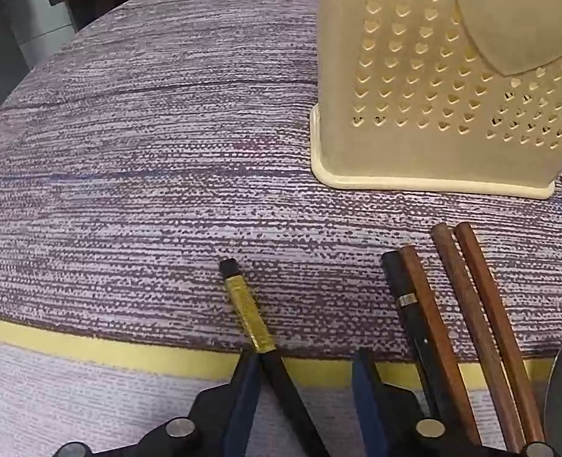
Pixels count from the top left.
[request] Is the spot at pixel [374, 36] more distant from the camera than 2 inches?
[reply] yes
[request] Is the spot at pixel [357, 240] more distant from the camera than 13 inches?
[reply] no
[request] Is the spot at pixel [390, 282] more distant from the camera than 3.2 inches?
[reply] yes
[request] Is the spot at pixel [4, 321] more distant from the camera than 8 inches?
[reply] no
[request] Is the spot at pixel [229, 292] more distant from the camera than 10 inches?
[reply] no
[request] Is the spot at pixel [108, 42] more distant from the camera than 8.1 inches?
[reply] yes
